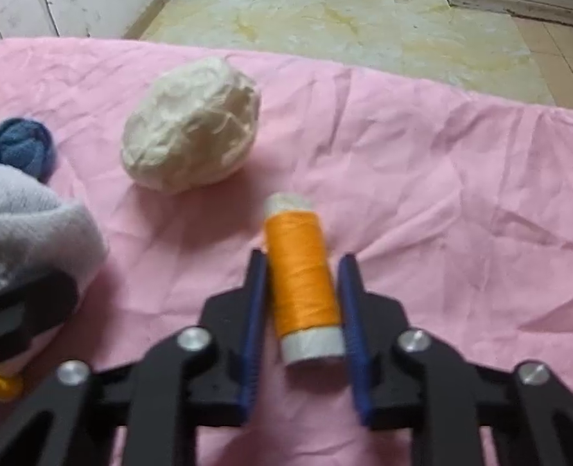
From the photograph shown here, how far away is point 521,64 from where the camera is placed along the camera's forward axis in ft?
4.160

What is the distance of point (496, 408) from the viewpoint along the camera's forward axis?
67mm

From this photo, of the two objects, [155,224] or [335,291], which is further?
[155,224]

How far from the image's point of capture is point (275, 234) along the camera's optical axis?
12.3cm

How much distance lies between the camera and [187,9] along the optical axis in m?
1.687

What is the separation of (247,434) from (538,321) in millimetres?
97

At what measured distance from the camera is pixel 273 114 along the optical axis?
167 millimetres

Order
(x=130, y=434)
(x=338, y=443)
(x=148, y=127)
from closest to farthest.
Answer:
(x=130, y=434), (x=338, y=443), (x=148, y=127)

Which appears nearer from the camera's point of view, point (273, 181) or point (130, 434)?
point (130, 434)

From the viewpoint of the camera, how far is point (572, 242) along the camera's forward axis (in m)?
0.117

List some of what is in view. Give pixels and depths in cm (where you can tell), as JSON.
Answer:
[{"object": "orange thread spool", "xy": [302, 283]}, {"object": "pink-covered table", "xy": [520, 218], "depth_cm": 12.7}]

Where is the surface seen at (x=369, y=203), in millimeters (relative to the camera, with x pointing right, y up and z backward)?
(30, 10, -140)

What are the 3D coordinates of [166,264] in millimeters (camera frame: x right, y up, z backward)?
(-42, -12, -136)

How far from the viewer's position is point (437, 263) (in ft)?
0.409

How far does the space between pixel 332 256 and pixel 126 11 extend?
1.804 m

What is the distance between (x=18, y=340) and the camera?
8.7 cm

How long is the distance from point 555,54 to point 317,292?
181.3 cm

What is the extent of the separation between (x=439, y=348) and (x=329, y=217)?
71 millimetres
